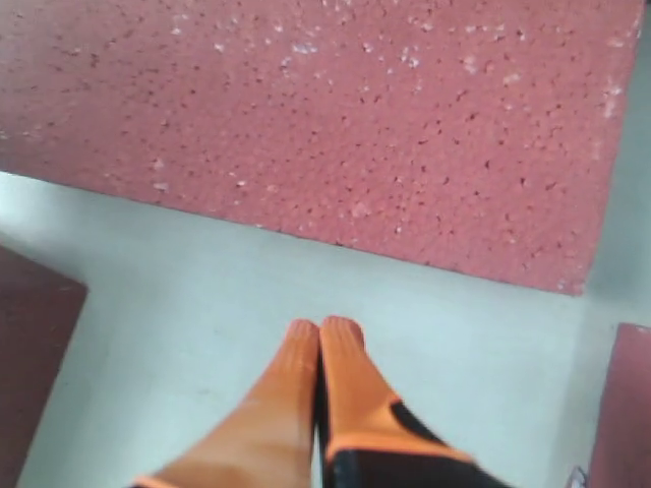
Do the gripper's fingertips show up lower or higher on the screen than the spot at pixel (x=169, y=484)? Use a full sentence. In the image, the gripper's fingertips appear higher than the spot at pixel (x=169, y=484).
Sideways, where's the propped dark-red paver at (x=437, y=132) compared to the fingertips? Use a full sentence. I need to move sideways to line up with the propped dark-red paver at (x=437, y=132), and the move is 3.8cm right.
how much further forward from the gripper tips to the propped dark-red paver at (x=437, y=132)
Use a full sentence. Ignoring sideways offset, the propped dark-red paver at (x=437, y=132) is ahead of the fingertips along the gripper's axis by 5.9cm.
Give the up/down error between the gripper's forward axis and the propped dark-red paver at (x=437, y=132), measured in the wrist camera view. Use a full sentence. To bring the jaws onto the propped dark-red paver at (x=437, y=132) vertically in the wrist view, the gripper should travel 4.3cm up.
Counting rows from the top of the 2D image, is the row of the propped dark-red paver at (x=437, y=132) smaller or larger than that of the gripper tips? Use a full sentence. The row number is smaller for the propped dark-red paver at (x=437, y=132).
